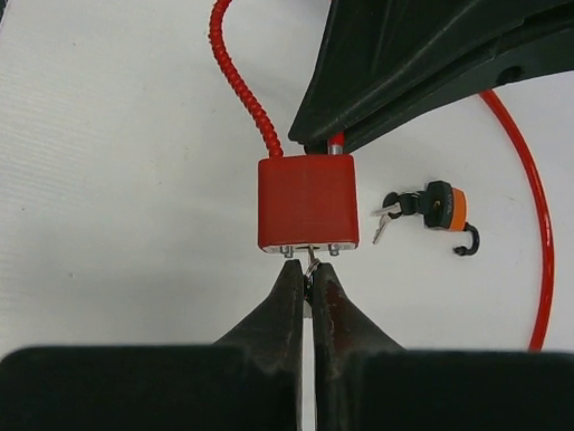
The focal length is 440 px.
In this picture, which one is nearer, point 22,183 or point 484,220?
point 22,183

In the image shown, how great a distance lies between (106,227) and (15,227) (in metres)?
0.05

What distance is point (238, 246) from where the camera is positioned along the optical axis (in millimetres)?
317

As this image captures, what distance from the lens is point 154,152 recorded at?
296 millimetres

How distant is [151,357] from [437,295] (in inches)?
16.48

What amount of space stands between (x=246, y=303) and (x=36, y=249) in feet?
0.44

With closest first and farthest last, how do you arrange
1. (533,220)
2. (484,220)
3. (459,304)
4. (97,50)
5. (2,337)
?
(2,337)
(97,50)
(459,304)
(484,220)
(533,220)

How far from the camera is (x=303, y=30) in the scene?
374 millimetres

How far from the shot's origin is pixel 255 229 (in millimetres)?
326

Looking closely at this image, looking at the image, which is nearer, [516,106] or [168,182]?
[168,182]

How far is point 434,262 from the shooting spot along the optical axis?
42.2 cm

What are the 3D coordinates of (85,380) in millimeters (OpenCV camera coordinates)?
(-15, 13, 34)

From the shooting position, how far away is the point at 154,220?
0.29 metres

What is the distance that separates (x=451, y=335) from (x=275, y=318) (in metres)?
0.38

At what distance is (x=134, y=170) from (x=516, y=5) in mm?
232

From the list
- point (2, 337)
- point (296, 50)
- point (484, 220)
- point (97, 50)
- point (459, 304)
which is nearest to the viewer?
point (2, 337)

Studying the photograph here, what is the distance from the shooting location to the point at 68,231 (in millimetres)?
264

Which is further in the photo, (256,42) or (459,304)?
(459,304)

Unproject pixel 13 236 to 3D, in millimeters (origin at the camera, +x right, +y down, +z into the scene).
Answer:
(-152, 12, 250)

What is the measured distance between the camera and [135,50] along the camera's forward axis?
298 mm

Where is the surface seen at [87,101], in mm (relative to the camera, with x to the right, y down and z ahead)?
(-124, -71, 279)

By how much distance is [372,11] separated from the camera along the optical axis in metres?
0.16

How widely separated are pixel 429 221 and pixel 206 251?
222mm
